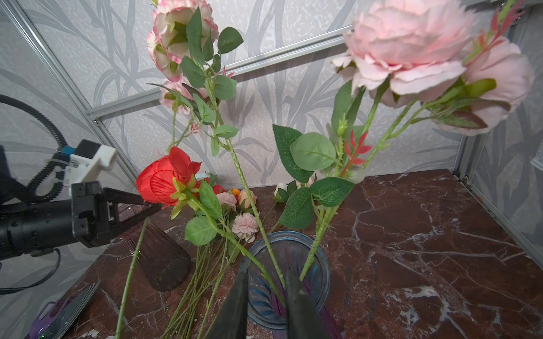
With the blue vase as the goal, is the required motion of the red rose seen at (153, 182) to the left or to the right in the image?
[A] right [B] left
[A] right
Which way, up or down in the image, would the red rose have to slide to end up at the blue vase?
[A] down [B] up
[A] down
Would moving the gripper ahead by 20 cm carry its fingertips past the blue vase?
[A] No [B] Yes
[B] Yes
